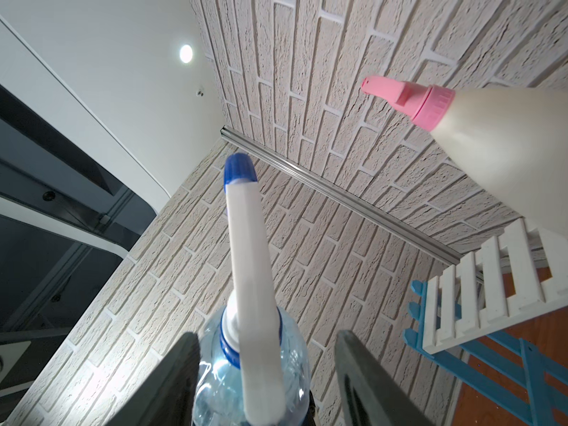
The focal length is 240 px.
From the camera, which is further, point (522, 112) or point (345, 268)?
point (345, 268)

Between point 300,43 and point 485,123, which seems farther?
point 300,43

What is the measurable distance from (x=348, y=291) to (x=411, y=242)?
0.844ft

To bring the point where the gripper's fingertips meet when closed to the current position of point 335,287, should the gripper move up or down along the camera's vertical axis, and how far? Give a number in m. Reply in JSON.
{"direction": "down", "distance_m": 0.161}

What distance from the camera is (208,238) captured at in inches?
31.05

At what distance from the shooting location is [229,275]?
750 mm

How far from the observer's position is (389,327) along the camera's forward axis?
712 mm

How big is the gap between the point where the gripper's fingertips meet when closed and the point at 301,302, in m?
0.658

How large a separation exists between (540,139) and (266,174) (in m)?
0.741

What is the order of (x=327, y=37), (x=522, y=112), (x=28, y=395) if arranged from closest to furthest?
1. (x=522, y=112)
2. (x=327, y=37)
3. (x=28, y=395)

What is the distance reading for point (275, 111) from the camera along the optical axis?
0.687 metres

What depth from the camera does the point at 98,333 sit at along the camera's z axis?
2.200 ft

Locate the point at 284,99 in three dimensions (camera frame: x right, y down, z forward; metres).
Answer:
(-0.001, -0.281, 0.629)

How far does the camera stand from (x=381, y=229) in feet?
2.666

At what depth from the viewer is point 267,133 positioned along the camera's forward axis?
2.643 feet

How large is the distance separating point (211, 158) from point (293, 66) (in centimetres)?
48.3

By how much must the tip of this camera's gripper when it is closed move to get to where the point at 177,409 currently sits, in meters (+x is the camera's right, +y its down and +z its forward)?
(-0.026, 0.005, -0.026)

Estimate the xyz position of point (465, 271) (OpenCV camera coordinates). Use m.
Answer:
(0.224, 0.067, 0.312)

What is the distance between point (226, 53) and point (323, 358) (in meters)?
0.806

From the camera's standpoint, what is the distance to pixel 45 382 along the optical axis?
0.621 m

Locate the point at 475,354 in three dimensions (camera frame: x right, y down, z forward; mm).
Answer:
(257, 177, 342)

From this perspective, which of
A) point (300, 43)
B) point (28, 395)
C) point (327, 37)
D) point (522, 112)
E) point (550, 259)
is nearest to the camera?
point (522, 112)

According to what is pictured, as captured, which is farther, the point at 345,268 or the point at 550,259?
the point at 345,268

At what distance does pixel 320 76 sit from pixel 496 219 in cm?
50.7

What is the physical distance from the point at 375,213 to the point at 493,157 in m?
0.646

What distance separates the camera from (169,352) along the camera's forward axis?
3.04 inches

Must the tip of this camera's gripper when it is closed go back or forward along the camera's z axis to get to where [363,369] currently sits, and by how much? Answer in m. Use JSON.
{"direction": "back", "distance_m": 0.020}
